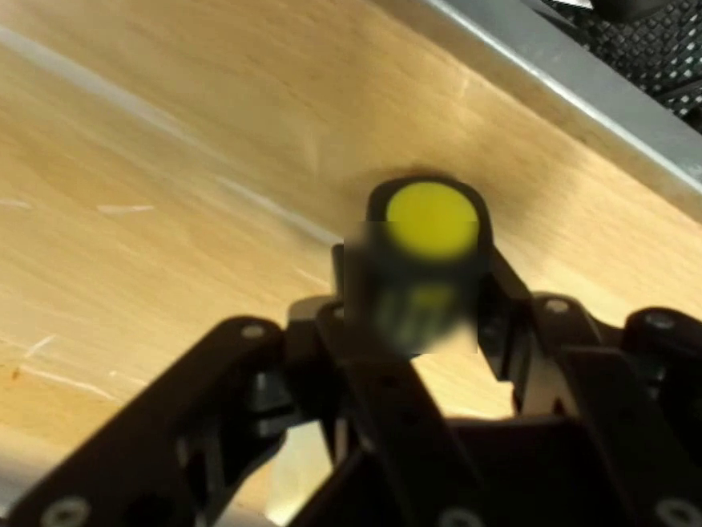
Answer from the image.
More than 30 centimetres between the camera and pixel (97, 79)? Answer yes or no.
no
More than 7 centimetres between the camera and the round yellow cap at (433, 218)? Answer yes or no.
yes
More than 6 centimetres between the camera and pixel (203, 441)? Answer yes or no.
yes
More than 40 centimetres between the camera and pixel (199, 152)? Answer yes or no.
no
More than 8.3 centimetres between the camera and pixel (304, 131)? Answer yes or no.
yes
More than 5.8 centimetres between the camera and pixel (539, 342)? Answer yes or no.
yes
